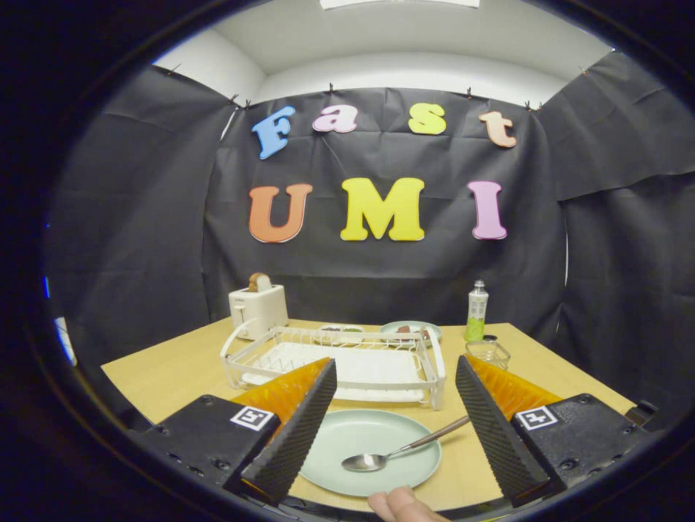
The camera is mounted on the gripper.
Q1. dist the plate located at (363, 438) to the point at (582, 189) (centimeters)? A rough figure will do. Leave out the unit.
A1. 122

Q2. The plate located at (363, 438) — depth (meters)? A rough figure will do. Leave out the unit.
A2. 0.24

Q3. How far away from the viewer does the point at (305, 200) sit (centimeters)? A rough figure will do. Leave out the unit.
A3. 102

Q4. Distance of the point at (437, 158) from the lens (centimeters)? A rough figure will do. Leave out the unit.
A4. 94

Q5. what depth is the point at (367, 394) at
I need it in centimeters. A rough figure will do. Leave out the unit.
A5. 36

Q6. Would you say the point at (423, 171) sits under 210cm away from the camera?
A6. yes

